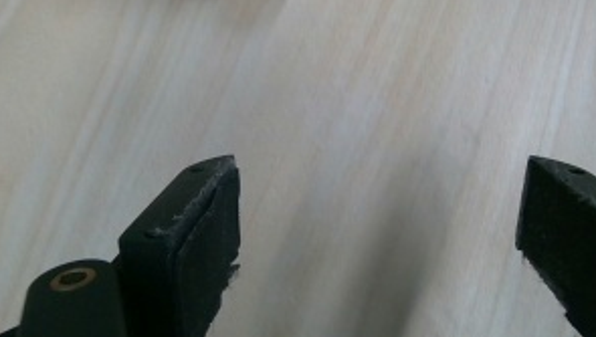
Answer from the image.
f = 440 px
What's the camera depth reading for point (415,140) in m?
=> 0.140m
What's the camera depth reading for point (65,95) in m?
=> 0.148m
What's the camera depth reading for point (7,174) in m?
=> 0.147m
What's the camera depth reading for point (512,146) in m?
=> 0.138m
